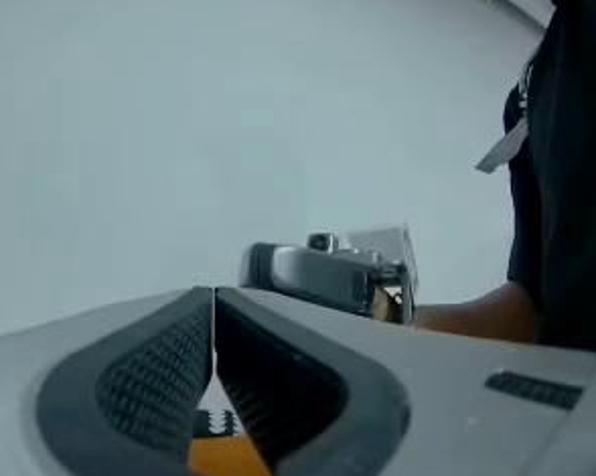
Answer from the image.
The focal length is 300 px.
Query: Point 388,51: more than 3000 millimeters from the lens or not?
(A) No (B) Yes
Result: (A) No
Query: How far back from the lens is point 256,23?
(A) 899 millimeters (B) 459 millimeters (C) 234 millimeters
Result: (A) 899 millimeters
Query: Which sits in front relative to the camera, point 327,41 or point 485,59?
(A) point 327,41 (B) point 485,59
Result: (A) point 327,41
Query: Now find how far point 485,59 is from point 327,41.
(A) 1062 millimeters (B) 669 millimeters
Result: (A) 1062 millimeters
